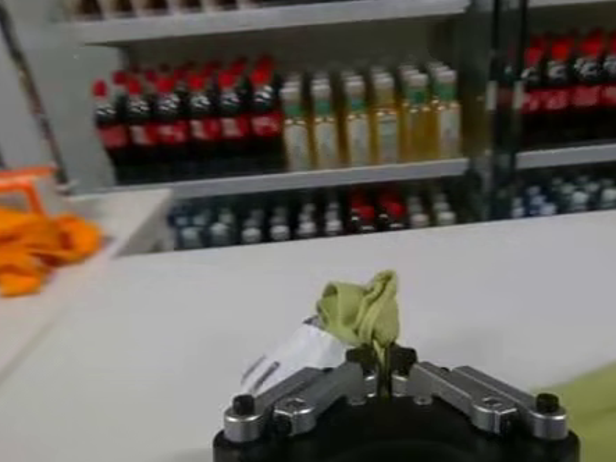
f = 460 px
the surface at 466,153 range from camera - 1.067 metres.
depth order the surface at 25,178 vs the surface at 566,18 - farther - The surface at 566,18.
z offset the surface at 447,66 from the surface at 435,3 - 0.200 metres.
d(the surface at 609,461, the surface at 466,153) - 0.878 metres.
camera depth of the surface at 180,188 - 1.112 metres.
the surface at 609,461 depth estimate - 0.275 metres.
